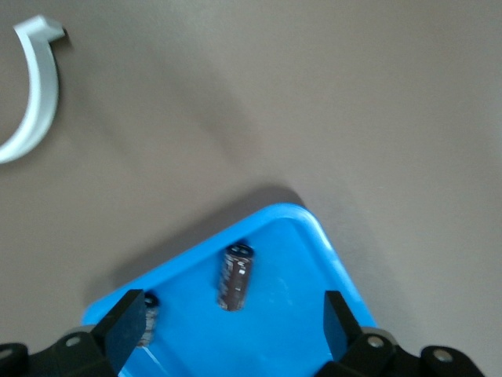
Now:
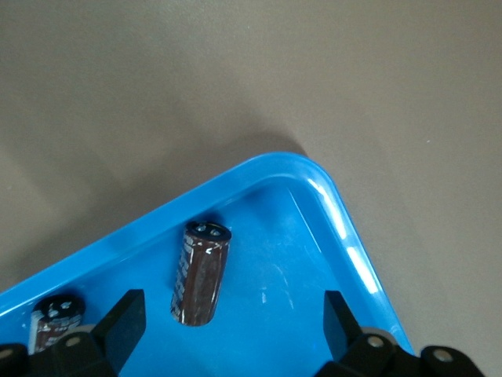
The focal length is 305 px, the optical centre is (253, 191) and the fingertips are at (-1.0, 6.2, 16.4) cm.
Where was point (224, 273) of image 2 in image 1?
[250, 277]
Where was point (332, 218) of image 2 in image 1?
[319, 243]
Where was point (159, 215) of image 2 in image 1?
[210, 243]
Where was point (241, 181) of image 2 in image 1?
[261, 221]
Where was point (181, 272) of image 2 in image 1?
[223, 277]
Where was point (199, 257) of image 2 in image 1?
[236, 267]
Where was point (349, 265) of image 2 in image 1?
[331, 272]
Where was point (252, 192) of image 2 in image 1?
[268, 225]
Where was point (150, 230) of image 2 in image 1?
[205, 252]
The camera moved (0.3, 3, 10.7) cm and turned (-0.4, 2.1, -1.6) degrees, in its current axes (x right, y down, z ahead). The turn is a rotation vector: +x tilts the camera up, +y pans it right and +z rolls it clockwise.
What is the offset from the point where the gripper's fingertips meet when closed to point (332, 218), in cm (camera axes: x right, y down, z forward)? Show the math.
In image 1: (319, 243)
Lens distortion: small
Corrected for the turn = (319, 243) rotated by (0.4, -2.1, 1.6) degrees = (306, 242)
Shift in x = 306 − 332 = -26 px
Pixels from centre = 306 − 253 = 53 px
Depth = (focal length × move right − pixels from centre × move ahead) ÷ shift = (305 × 0.3 − 53 × 10.7) ÷ (-26) = (91.5 − 567.1) ÷ (-26) = -475.6 ÷ (-26) = 18.3 cm
Right of the camera = (x − centre x) × depth ÷ focal length = (332 − 253) × 18.3 ÷ 305 = 4.7 cm
Down from the camera = (y − centre y) × depth ÷ focal length = (218 − 191) × 18.3 ÷ 305 = 1.6 cm
Offset = (right, down, depth) − fingertips = (4.7, 1.6, 18.3) − (-1.0, 6.2, 16.4) = (5.7, -4.6, 1.9) cm
If I closed now, would that point be between the fingertips? no
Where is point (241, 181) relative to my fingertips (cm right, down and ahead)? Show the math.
In image 1: (261, 221)
Lens distortion: small
Corrected for the turn = (261, 221) rotated by (0.4, -2.1, 1.6) degrees = (249, 219)
Shift in y = 219 − 181 = 38 px
Pixels from centre = 219 − 191 = 28 px
Depth = (focal length × move down − pixels from centre × move ahead) ÷ shift = (305 × 3 − 28 × 10.7) ÷ 38 = (915 − 299.6) ÷ 38 = 615.4 ÷ 38 = 16.2 cm
Right of the camera = (x − centre x) × depth ÷ focal length = (241 − 253) × 16.2 ÷ 305 = -0.6 cm
Down from the camera = (y − centre y) × depth ÷ focal length = (181 − 191) × 16.2 ÷ 305 = -0.5 cm
Offset = (right, down, depth) − fingertips = (-0.6, -0.5, 16.2) − (-1.0, 6.2, 16.4) = (0.4, -6.7, -0.2) cm
If I closed now, would that point be between the fingertips? no
